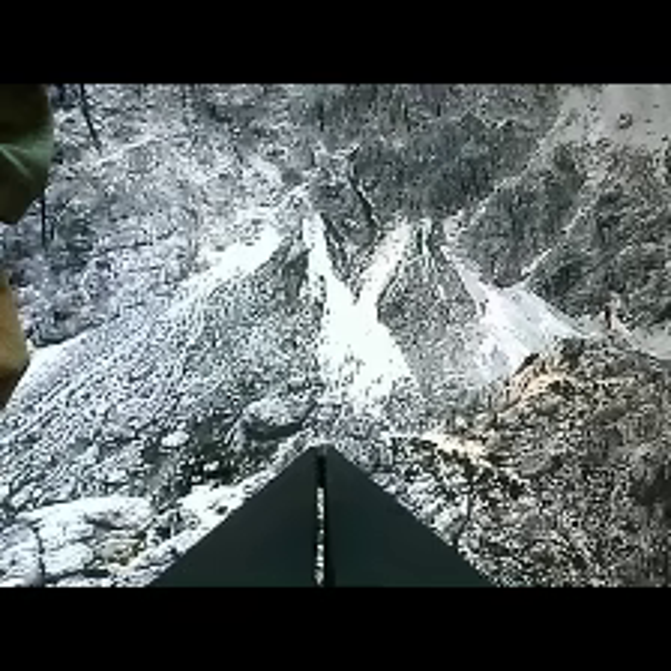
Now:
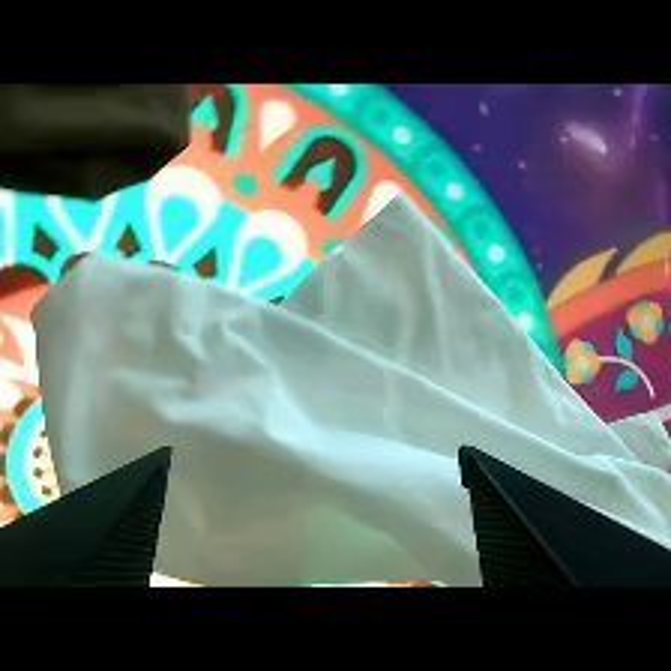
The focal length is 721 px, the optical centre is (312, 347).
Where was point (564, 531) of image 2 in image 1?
on the gripper
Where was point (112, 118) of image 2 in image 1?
out of view
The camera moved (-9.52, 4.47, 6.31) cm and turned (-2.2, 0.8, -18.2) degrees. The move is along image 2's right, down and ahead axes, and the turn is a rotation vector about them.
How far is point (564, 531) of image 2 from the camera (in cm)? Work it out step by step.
Match in image 1: it moves with the camera, so can't triangulate
Depth: about 9.2 cm
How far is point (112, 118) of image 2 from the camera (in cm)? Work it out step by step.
Match in image 1: out of view, so can't triangulate
Depth: about 28.2 cm
